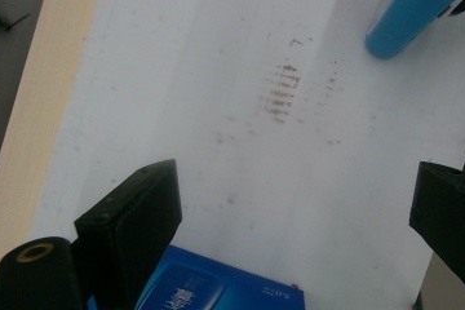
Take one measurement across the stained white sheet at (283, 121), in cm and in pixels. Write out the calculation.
True size ≈ 50.8 cm
Edge pixels: (77, 70), (461, 166)
Size in pixels = √((461 − 77)² + (166 − 70)²) = 396 px
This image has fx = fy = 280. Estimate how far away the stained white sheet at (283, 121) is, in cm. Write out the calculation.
Depth = focal length × true size / size in pixels = 280 × 50.8 / 396 = 35.9 cm
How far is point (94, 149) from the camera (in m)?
0.368
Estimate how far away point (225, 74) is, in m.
0.354
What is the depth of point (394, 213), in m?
0.352
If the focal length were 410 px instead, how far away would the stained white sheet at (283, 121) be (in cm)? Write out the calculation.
Depth = focal length × true size / size in pixels = 410 × 50.8 / 396 = 52.6 cm
